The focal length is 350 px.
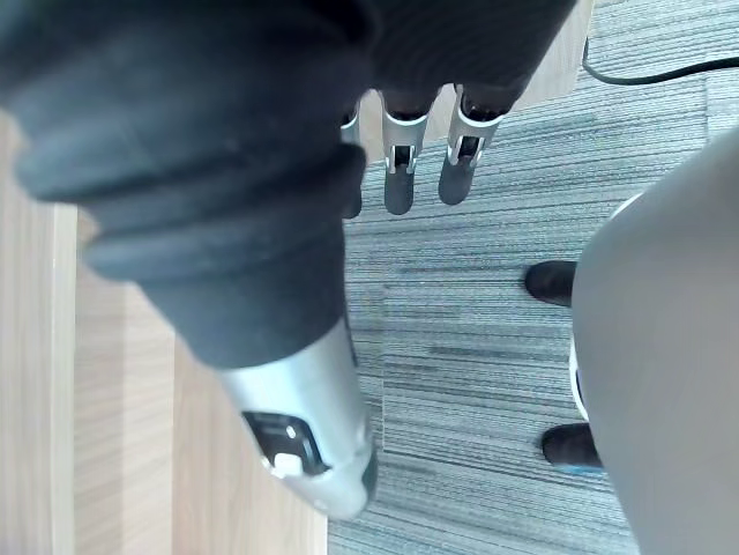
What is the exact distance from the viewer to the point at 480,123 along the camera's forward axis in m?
0.111

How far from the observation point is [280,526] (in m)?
0.673

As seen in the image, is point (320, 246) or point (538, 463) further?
point (538, 463)

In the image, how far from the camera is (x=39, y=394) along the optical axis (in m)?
0.307

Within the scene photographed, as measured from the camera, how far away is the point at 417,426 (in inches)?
25.33

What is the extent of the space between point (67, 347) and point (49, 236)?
0.099m

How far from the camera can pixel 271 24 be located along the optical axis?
3.6 centimetres

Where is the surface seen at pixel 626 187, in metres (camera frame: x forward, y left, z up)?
(0.524, -0.402, 0.154)

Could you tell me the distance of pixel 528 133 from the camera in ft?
1.903

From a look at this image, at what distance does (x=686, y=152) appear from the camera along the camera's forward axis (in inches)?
19.47

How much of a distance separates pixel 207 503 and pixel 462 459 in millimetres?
542

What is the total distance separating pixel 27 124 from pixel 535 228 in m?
0.632

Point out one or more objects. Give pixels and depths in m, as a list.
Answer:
- carpet [484, 347]: 0.600 m

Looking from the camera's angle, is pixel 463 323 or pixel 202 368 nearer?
pixel 463 323

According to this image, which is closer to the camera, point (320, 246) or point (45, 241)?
point (320, 246)

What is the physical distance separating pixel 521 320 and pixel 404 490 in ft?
1.233

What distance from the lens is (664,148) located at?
50.6cm

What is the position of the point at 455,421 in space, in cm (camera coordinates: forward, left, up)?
(61.7, -17.0, -22.9)
